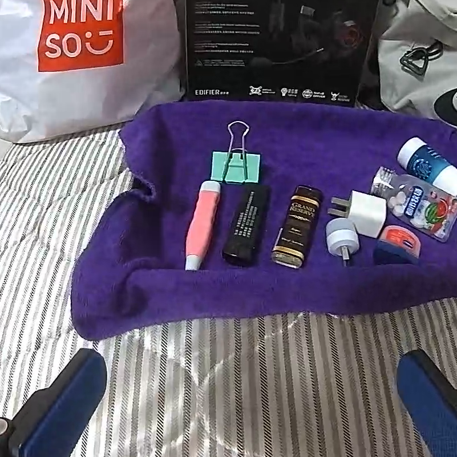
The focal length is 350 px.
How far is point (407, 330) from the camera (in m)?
0.230
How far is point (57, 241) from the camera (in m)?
0.262
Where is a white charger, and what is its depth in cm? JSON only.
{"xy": [363, 213], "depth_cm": 25.7}
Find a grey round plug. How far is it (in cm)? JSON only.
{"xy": [342, 239], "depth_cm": 24.5}
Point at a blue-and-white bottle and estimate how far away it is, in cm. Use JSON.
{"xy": [433, 167], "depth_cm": 29.4}
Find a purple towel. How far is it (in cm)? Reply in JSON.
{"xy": [315, 290], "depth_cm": 21.5}
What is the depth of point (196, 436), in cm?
18.2
